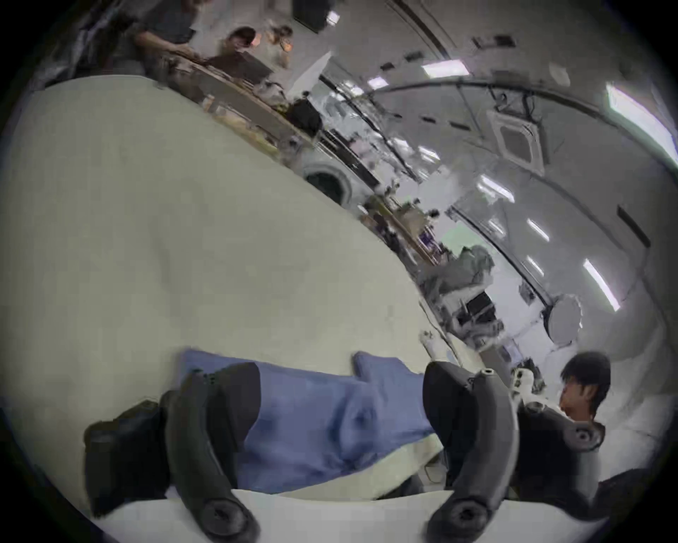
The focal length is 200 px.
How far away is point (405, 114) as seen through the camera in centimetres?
647.0

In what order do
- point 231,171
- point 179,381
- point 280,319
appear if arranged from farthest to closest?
1. point 231,171
2. point 280,319
3. point 179,381

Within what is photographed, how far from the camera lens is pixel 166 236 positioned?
7.17 inches

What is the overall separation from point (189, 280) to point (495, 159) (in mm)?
8497

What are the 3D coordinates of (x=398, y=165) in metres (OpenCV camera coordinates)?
(2.465, -4.454, 7.416)

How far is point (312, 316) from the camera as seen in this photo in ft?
1.023

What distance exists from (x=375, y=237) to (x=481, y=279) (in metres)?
0.934

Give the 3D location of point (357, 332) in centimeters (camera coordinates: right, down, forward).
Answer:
(3.4, 11.7, 37.5)

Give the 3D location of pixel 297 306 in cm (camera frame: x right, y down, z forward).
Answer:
(-6.4, 5.2, 29.9)

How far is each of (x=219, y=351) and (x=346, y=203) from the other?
4.676 feet

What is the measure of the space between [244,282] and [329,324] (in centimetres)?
15.4

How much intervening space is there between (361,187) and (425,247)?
122.4 centimetres

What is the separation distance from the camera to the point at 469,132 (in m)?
5.196

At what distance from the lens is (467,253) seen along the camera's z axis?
126.2cm

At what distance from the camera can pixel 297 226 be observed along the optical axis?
19.44 inches

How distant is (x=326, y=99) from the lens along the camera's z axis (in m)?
5.550

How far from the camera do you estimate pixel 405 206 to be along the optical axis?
1.940 metres

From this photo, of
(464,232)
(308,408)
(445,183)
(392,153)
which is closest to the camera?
(308,408)

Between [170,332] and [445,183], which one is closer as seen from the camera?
[170,332]

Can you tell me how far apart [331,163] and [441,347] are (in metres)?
1.241

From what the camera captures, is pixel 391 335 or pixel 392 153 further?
pixel 392 153

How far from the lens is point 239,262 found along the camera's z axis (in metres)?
0.262

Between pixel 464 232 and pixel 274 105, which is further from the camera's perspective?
pixel 464 232
